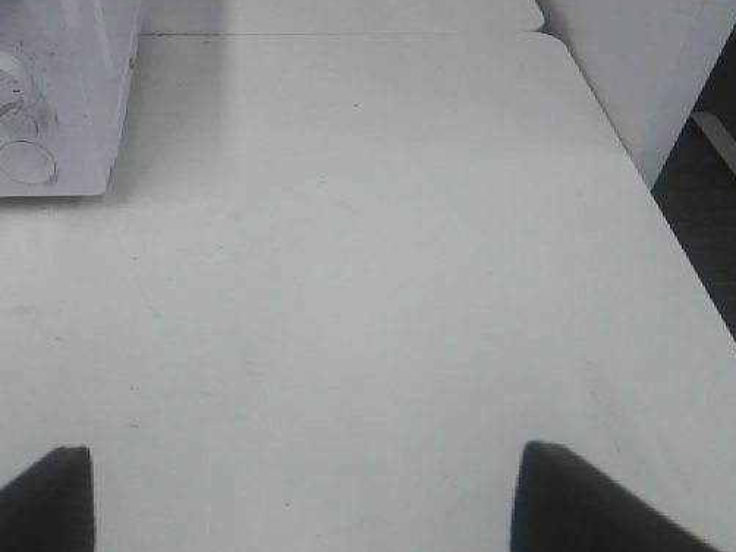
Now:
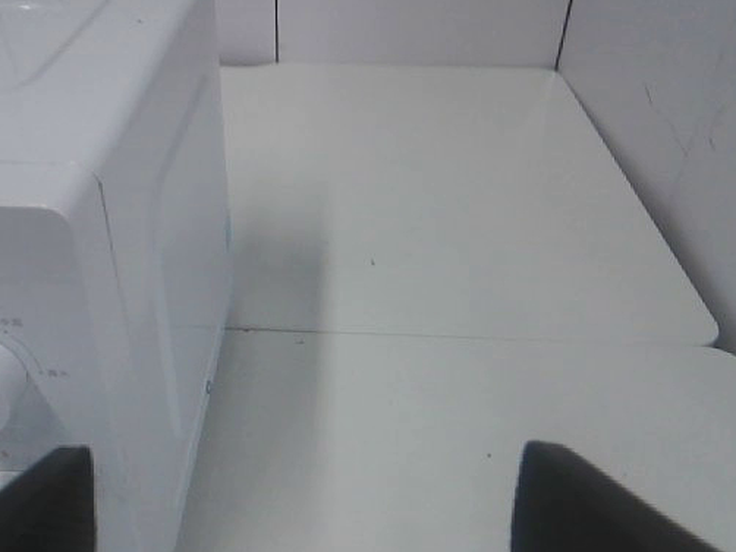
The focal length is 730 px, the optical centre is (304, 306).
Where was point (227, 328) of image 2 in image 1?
[144, 32]
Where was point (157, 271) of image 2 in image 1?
out of view
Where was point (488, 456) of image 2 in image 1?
[356, 107]
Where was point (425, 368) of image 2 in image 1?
[311, 55]
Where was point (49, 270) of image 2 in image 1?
out of view
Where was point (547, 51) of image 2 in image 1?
out of view
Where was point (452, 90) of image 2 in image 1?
out of view
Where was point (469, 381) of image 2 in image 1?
[345, 62]
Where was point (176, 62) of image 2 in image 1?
out of view
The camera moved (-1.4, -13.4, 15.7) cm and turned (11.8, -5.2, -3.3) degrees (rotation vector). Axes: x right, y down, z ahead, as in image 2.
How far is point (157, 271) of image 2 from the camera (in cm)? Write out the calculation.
Same point in image 1: out of view, so can't triangulate
Estimated depth ≈ 34.5 cm
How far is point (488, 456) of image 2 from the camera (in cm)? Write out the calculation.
Same point in image 1: (356, 107)
Lens distortion: small
Without the rotation = (356, 107) rotated by (-11.8, 5.2, 3.3) degrees = (427, 266)
Parallax in y = 266 − 456 = -190 px
Pixels from centre = 266 − 306 = -40 px
Depth = (focal length × move down − pixels from centre × move ahead) ÷ parallax = (730 × (-13.4) − (-40) × 15.7) ÷ (-190) = (-9782 − (-628)) ÷ (-190) = -9154 ÷ (-190) = 48.2 cm
